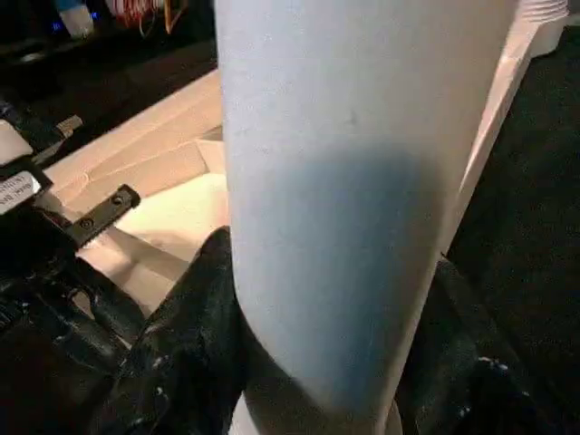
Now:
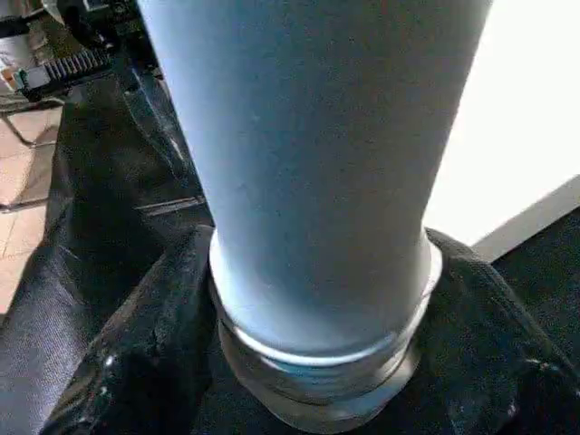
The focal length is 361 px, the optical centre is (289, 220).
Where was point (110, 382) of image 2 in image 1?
on the gripper
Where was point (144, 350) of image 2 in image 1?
on the gripper
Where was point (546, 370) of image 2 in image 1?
on the gripper
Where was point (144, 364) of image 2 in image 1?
on the gripper
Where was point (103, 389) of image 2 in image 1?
on the gripper
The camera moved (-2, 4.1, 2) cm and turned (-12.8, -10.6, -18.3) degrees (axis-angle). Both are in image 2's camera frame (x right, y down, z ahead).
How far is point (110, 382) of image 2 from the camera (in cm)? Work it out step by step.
In image 1: it moves with the camera, so can't triangulate
Depth ≈ 5.6 cm
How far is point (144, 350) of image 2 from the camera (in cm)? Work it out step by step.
In image 1: it moves with the camera, so can't triangulate
Depth ≈ 6.0 cm
